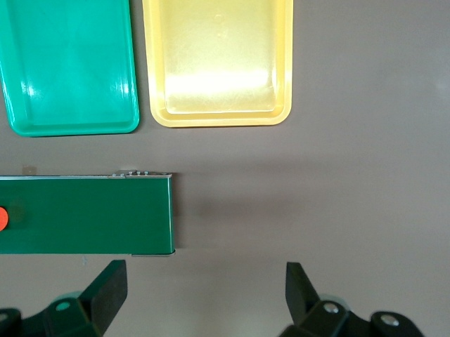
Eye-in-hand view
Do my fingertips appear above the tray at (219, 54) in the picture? no
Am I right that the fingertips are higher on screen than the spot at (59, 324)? yes
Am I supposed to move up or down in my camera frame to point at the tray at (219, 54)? up
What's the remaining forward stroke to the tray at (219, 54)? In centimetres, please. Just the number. 38.1
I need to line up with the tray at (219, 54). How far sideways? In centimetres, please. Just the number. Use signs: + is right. 0.1
